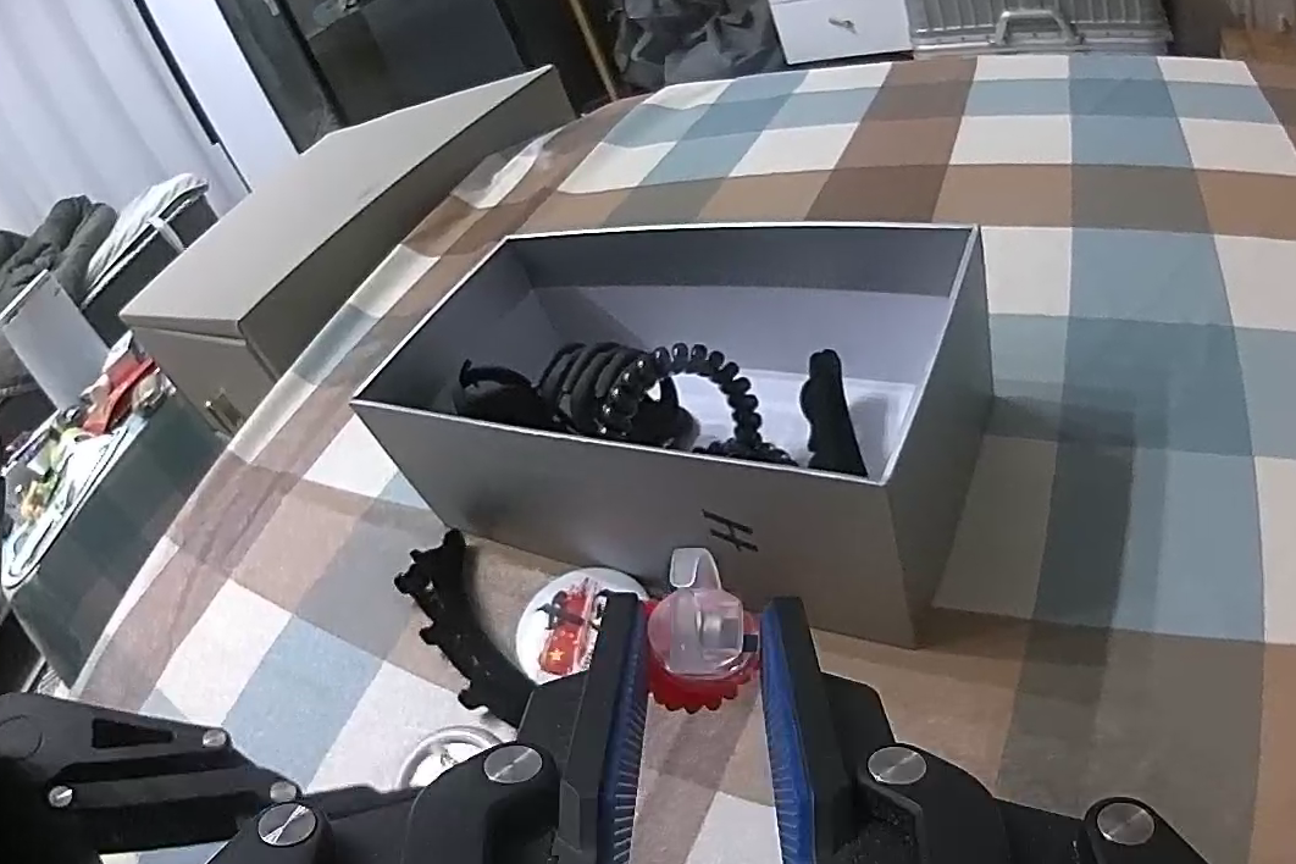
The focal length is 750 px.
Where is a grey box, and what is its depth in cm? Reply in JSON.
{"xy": [898, 300], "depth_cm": 22.5}
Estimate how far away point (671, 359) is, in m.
0.23
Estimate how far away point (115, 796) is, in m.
0.12
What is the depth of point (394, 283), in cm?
45.8
